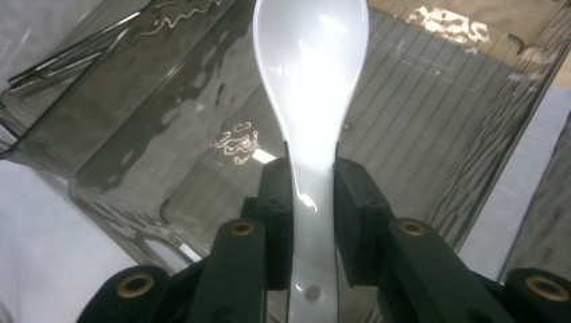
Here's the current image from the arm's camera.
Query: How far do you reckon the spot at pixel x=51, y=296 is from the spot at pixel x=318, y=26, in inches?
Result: roughly 9.4 in
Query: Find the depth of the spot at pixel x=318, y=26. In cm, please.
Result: roughly 9.7 cm
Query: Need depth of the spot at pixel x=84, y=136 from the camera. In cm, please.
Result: roughly 17.6 cm
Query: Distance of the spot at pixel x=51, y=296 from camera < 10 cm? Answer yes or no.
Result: no
